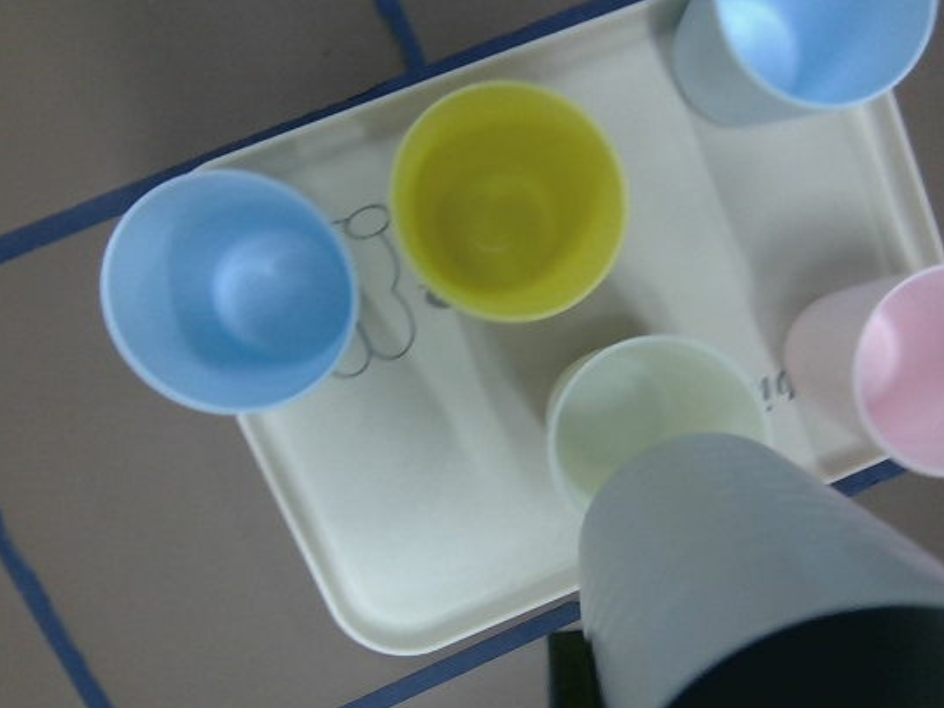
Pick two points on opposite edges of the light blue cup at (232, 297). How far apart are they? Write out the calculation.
Physical span ≈ 7.5 cm
Opposite edges: (137, 201), (317, 382)
Apparent span = √((317 − 137)² + (382 − 201)²) = 255 px
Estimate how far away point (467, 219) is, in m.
0.322
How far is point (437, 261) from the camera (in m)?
0.289
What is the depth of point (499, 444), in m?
0.346
